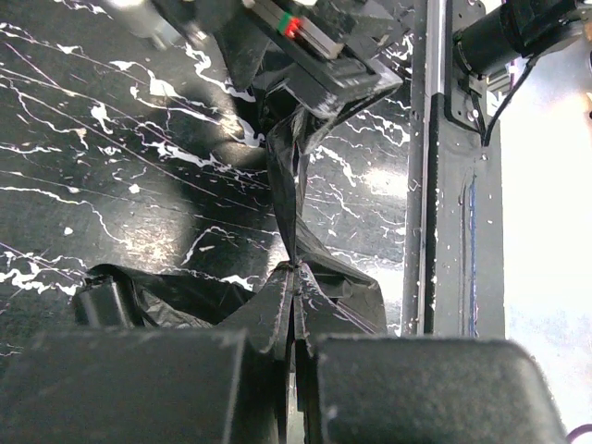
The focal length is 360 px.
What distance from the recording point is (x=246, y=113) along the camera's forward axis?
0.301m

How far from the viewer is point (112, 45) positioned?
256 millimetres

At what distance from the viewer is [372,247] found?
1.138ft

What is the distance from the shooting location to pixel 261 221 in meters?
0.294

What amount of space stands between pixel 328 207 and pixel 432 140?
0.597 feet

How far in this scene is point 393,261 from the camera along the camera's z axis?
0.357m

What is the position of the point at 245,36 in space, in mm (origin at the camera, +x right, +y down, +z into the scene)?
(-32, -115, 218)

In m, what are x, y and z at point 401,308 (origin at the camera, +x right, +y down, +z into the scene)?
(0.103, 0.082, 0.355)

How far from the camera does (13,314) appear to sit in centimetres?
20.8

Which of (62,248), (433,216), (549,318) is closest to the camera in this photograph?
(62,248)

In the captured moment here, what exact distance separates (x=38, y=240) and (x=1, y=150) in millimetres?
59

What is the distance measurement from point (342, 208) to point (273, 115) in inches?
4.16

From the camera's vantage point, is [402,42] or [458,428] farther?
[402,42]

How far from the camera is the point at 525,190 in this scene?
1.613 feet

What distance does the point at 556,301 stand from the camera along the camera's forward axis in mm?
491

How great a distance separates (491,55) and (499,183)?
15.4 centimetres

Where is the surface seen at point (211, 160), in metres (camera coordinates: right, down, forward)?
(-0.067, -0.050, 0.280)

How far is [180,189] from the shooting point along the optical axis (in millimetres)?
265

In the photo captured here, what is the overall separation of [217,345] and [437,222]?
393 millimetres

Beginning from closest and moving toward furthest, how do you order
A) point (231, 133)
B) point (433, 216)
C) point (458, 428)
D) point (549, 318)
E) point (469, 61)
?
point (458, 428) → point (231, 133) → point (433, 216) → point (469, 61) → point (549, 318)

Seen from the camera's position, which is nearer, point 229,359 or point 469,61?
point 229,359

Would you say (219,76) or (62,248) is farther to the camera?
(219,76)

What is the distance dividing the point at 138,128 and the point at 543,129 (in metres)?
0.571
